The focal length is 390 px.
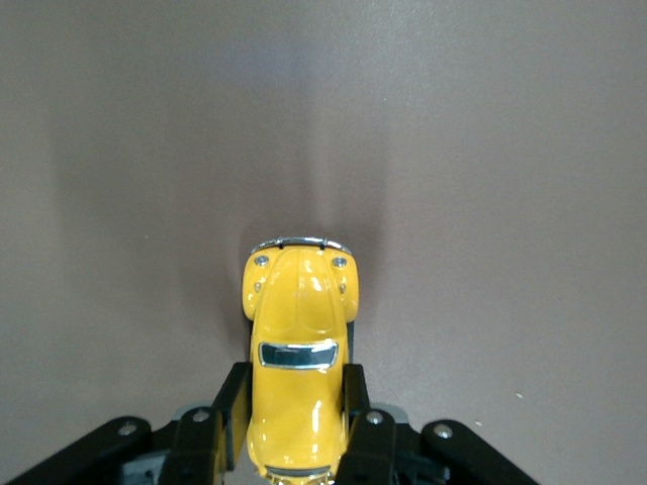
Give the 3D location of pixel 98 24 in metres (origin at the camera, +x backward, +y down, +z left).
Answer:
(-0.152, -0.086, 0.089)

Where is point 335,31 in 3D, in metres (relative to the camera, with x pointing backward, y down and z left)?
(-0.156, -0.085, -0.004)

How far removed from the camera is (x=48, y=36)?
0.152m

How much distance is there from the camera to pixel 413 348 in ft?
0.578

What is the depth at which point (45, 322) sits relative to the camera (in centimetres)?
16.8

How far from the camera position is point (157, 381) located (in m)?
0.174

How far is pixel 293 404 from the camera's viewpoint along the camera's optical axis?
13.9cm

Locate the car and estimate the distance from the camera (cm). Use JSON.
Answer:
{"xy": [297, 354], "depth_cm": 14.0}

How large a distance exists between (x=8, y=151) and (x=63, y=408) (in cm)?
11.4

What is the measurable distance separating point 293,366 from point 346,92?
109 millimetres

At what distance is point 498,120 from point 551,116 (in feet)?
0.074

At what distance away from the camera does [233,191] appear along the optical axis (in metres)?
0.163

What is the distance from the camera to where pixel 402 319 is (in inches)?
6.86

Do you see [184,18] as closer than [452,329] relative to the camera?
Yes

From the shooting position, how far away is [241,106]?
0.159m

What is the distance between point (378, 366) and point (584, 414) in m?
0.103
